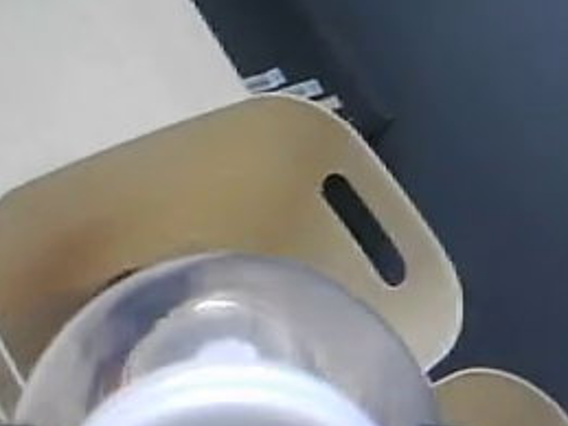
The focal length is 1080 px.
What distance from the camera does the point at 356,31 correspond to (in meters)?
1.157

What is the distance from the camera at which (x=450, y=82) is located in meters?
1.064

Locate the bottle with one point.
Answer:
[202,339]

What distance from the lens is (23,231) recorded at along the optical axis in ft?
1.796

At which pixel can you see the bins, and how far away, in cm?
(202,185), 63.4 cm

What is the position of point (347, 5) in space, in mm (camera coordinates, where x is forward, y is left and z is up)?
(1157, -67, 221)

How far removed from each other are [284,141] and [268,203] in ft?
0.175

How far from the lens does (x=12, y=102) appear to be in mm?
701

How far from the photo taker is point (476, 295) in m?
1.095

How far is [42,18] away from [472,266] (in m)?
0.531

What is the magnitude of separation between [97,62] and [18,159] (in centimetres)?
10.4

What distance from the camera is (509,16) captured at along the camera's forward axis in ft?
3.234

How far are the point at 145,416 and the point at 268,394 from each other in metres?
0.011

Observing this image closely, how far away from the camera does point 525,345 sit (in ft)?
3.483

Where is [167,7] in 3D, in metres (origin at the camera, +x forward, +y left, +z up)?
(0.804, 0.087, 0.153)

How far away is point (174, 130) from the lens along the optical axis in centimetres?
56.5
